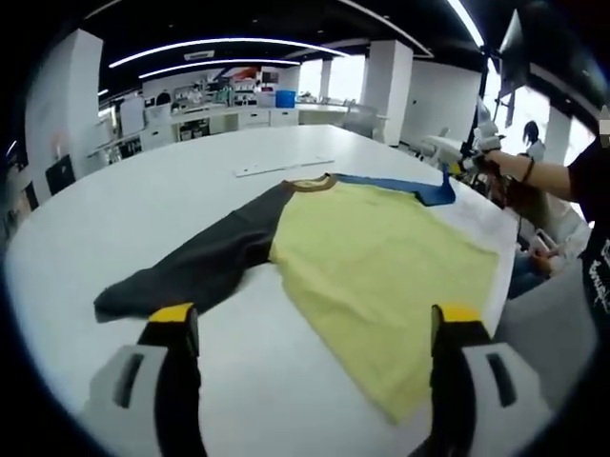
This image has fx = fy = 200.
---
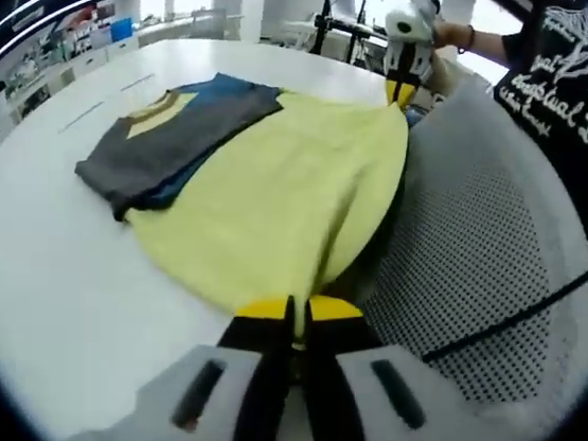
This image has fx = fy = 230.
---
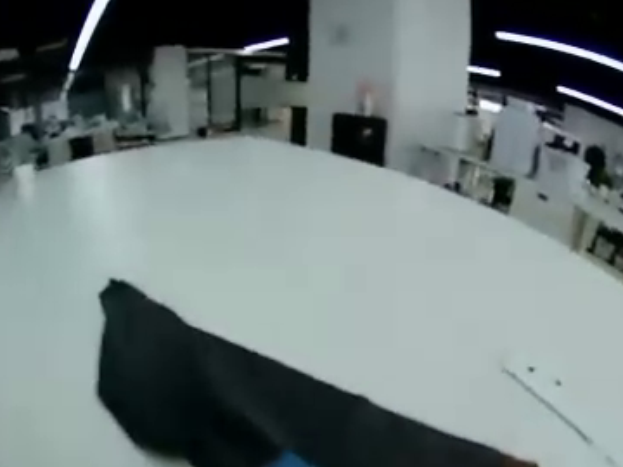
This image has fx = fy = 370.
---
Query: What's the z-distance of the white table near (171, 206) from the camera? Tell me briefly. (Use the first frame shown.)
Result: 34 cm.
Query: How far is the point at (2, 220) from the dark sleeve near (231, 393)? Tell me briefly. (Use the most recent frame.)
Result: The distance is about 76 cm.
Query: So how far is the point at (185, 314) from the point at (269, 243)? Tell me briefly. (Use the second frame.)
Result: They're about 8 cm apart.
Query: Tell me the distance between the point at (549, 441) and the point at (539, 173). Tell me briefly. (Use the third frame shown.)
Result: Roughly 217 cm in a straight line.
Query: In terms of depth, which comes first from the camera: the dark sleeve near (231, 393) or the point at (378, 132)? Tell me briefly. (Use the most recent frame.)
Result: Looks like the dark sleeve near (231, 393).
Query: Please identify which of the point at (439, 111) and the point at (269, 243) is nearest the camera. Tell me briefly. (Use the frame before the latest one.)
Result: The point at (269, 243) is nearer.
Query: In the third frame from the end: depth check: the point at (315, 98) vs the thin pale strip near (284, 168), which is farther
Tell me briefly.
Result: It would be the point at (315, 98).
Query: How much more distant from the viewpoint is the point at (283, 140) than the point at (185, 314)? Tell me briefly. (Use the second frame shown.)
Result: Close to 12 cm.
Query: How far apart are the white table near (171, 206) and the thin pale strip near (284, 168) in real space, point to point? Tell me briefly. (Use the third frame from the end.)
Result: About 30 cm apart.
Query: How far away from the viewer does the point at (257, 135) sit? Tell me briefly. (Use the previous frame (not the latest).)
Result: Approximately 26 cm.
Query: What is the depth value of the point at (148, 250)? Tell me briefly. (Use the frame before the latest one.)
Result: Estimated at 16 cm.
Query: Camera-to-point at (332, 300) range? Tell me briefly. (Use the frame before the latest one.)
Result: Looks like 11 cm.
